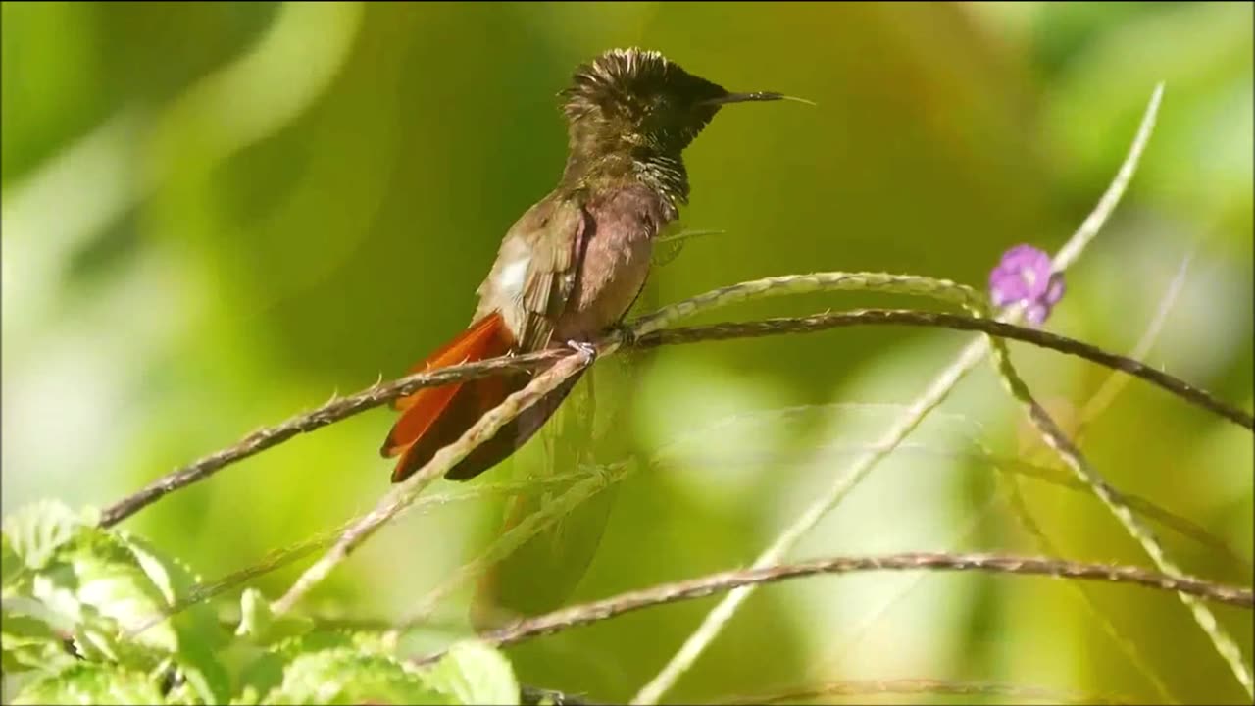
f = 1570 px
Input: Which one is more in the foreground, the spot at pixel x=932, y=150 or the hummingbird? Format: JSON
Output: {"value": "hummingbird"}
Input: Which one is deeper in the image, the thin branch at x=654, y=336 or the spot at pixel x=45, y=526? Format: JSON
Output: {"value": "thin branch at x=654, y=336"}
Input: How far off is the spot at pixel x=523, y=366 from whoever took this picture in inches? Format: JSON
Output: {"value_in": 9.1}
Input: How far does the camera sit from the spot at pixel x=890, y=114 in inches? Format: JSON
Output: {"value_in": 12.2}
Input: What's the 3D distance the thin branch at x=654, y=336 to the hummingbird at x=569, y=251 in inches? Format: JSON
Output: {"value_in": 0.8}
